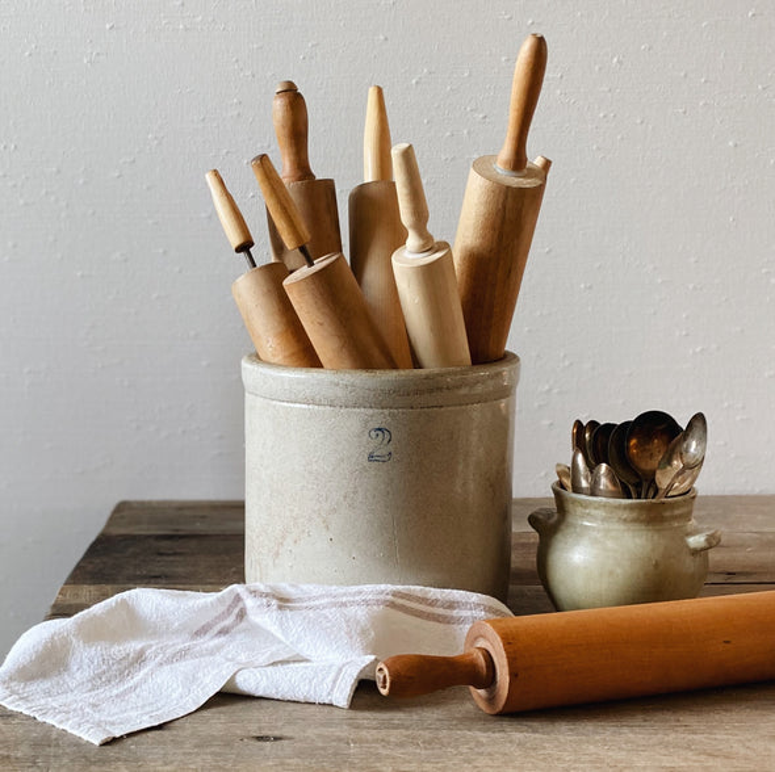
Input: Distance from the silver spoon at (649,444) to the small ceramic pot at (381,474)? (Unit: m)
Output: 0.25 meters
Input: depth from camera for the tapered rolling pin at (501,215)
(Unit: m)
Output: 1.44 meters
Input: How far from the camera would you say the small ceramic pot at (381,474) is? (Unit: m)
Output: 1.43 meters
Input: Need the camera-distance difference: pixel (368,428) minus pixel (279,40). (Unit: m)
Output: -0.51 meters
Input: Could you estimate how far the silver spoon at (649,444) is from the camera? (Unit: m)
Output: 1.48 meters
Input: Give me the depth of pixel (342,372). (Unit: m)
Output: 1.42 meters
